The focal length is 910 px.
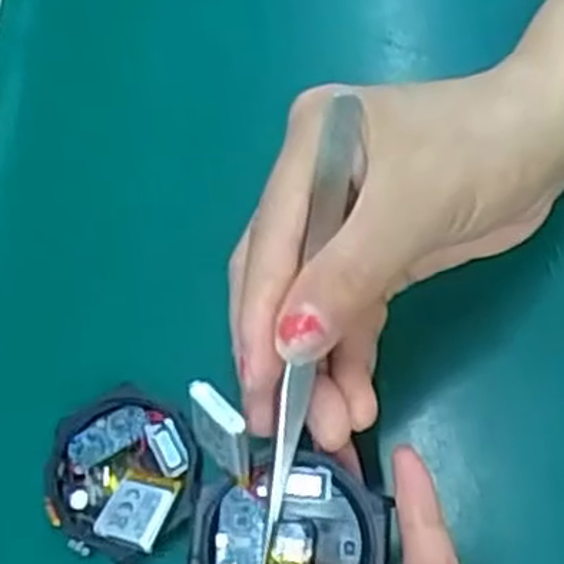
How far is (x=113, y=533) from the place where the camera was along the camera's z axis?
28.9 centimetres

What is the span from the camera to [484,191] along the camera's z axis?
0.799 ft

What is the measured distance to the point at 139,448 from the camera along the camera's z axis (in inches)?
12.20

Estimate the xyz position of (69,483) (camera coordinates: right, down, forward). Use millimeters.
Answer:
(-69, 64, 306)

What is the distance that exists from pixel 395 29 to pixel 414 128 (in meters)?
0.134

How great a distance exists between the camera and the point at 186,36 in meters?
0.421

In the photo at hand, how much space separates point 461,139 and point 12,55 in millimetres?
258

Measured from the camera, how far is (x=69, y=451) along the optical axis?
1.012 feet

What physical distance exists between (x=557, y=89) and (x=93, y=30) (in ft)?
0.792

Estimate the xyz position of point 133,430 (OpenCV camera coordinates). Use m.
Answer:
(-0.049, 0.048, 0.310)

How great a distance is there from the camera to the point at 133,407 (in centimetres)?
31.1

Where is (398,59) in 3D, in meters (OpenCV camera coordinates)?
(0.048, -0.091, 0.364)

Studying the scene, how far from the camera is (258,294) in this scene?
238mm

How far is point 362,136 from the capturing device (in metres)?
0.250

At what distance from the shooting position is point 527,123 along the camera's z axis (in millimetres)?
250
